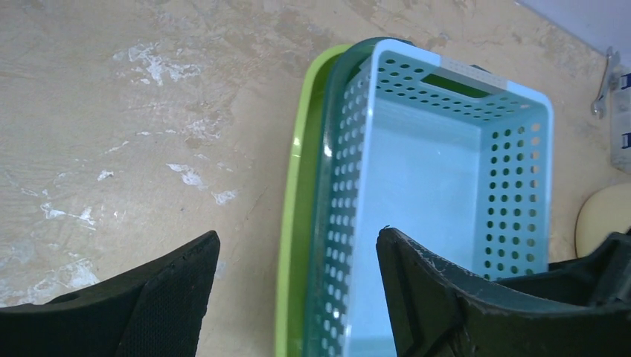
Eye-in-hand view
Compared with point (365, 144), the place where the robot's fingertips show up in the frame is lower.
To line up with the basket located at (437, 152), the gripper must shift right.
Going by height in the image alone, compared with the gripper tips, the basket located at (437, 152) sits higher.
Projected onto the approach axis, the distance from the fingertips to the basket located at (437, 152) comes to 20.6 cm.
